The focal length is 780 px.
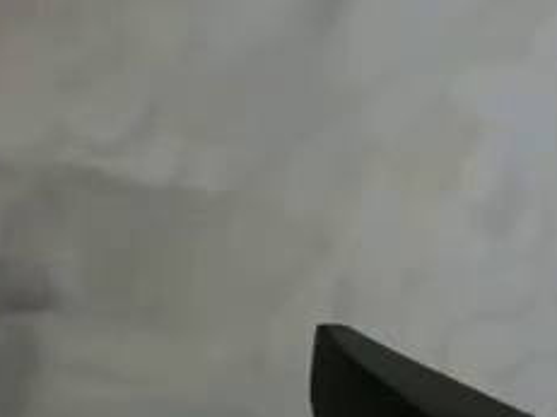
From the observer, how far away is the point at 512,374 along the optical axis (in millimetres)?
165

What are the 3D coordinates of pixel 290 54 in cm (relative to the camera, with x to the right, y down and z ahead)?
(0.2, -3.0, 15.7)

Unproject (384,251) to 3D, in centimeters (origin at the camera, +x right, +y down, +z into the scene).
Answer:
(2.0, 0.9, 16.0)

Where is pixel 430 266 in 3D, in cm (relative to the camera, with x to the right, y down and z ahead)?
(2.8, 1.1, 16.2)

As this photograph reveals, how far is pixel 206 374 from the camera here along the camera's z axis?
147mm

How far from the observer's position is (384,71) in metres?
0.162

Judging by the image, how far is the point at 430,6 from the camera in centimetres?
16.4

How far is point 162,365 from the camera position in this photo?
0.474 ft

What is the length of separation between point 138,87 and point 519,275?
8.3cm

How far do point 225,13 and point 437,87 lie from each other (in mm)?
44

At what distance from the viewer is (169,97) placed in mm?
148

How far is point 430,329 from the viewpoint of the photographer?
161 mm

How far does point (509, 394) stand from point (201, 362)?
0.061 meters

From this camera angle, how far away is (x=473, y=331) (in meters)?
0.163

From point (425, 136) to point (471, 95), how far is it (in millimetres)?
12

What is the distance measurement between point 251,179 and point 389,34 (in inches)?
1.56

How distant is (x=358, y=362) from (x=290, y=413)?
0.060 meters

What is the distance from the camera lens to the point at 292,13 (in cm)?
15.8
